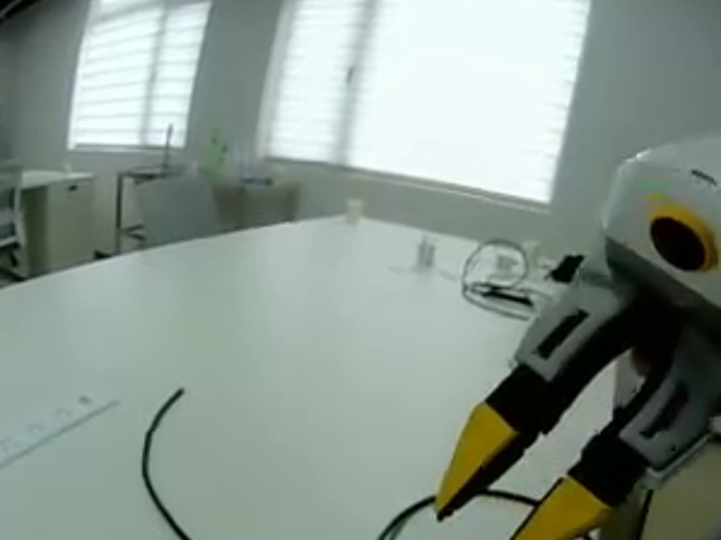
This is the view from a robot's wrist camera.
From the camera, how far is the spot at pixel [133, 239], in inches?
127.7 inches.

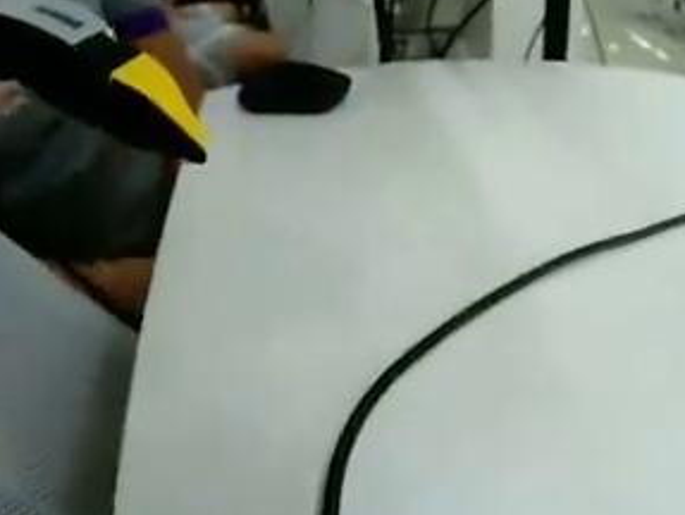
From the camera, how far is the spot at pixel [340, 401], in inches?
8.2 inches.

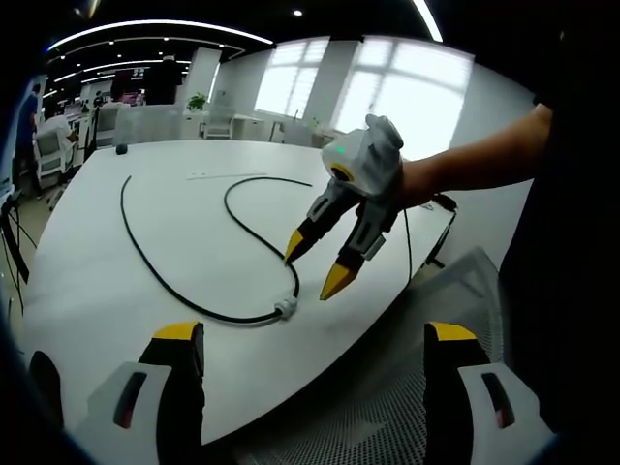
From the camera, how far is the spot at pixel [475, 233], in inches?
70.0 inches.

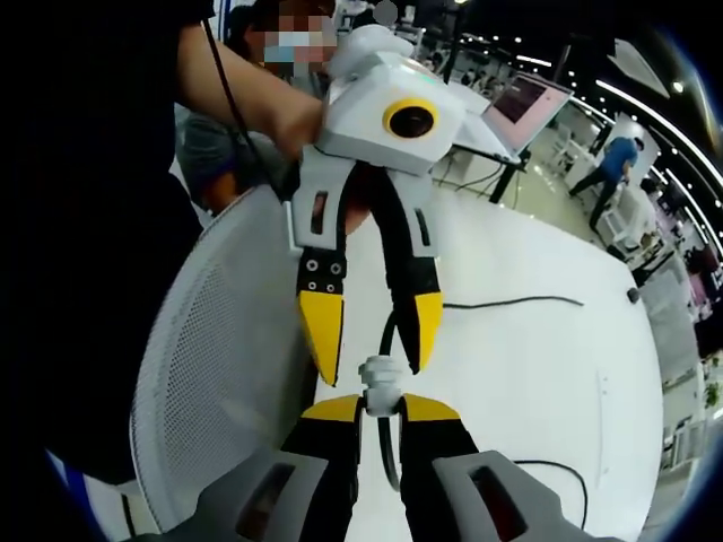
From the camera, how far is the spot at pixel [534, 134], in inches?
14.2 inches.

